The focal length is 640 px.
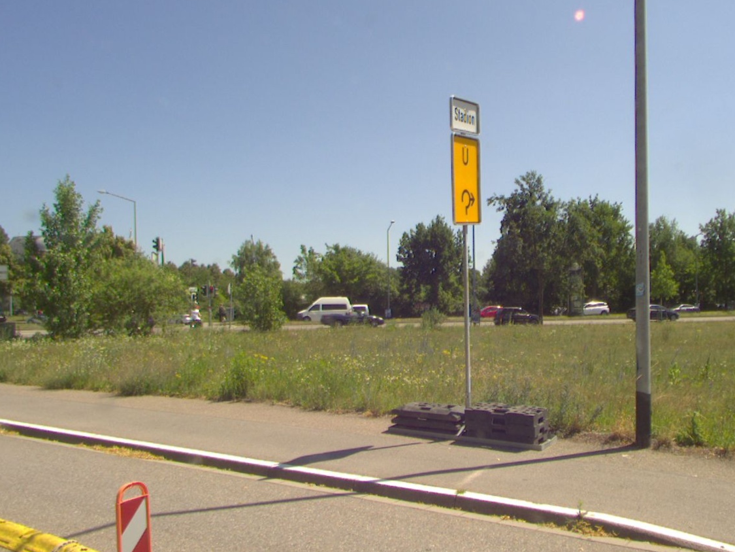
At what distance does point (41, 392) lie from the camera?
11824 mm

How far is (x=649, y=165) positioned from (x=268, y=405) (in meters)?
6.00

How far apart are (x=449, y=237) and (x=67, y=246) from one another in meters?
47.0

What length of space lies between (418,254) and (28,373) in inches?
2365

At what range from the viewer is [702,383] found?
1029 centimetres

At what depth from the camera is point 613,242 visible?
227ft

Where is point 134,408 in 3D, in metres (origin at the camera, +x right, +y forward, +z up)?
(-3.39, 9.71, -1.88)

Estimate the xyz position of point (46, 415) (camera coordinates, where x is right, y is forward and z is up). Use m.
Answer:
(-4.44, 9.30, -1.88)

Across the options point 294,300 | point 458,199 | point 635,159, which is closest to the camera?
point 635,159

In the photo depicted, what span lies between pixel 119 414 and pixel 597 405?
258 inches

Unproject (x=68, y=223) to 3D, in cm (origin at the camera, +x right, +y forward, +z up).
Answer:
(-1139, 2593, 190)

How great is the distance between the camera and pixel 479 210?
7.19 m

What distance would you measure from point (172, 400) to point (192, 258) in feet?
174

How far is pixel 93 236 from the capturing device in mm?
26601

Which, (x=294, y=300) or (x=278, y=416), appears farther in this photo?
(x=294, y=300)

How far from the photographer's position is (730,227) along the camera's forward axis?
76.5m

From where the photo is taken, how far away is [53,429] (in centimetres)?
840

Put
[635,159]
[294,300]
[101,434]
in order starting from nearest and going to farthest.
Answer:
1. [635,159]
2. [101,434]
3. [294,300]

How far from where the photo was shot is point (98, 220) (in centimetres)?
2671

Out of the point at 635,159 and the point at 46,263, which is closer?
the point at 635,159

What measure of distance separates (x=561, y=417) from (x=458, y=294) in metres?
72.3

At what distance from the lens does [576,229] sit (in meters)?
43.4

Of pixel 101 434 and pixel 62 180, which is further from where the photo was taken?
pixel 62 180
